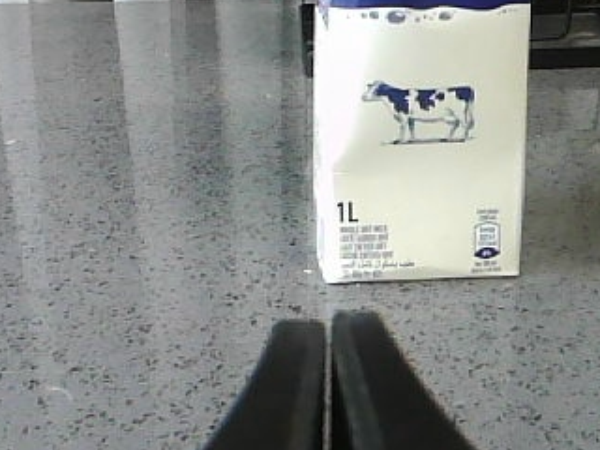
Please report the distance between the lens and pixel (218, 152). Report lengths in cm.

46.9 centimeters

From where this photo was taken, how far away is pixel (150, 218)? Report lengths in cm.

40.7 centimeters

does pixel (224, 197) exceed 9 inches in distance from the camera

yes

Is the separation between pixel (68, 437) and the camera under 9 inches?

no

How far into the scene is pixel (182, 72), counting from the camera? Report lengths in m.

0.583 meters

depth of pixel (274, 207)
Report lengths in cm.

41.0 centimeters

